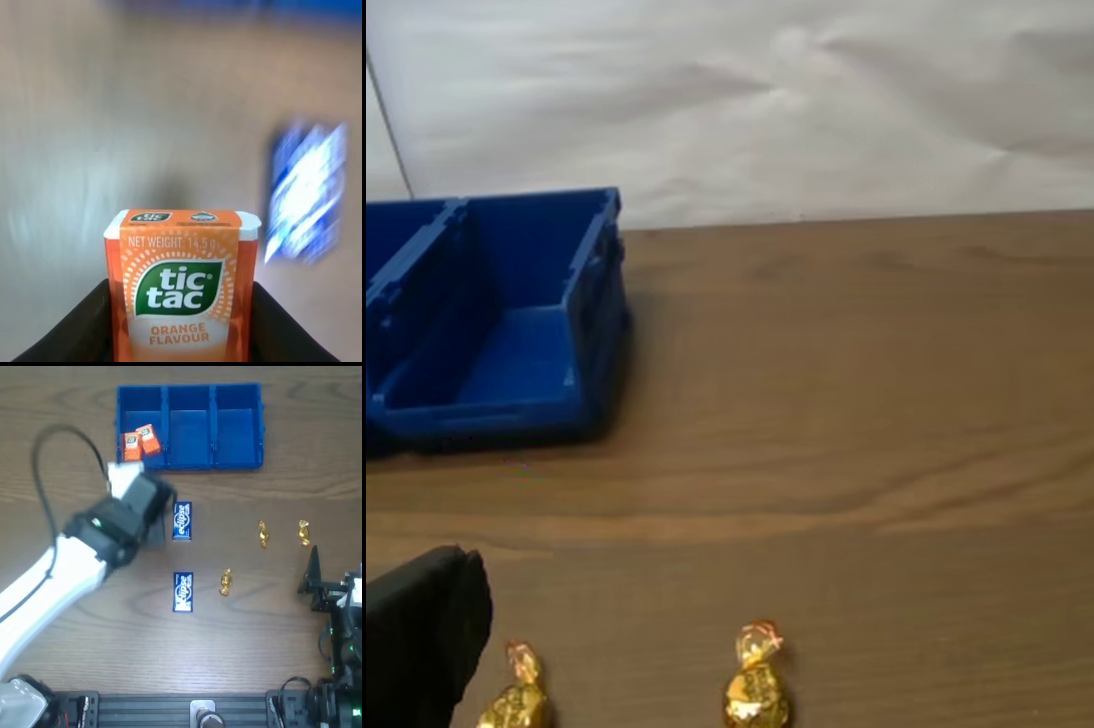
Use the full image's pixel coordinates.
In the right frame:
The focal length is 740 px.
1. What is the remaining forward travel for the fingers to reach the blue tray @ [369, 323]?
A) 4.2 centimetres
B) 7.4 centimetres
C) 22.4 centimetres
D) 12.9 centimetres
C
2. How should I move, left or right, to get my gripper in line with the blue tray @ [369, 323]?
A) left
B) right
A
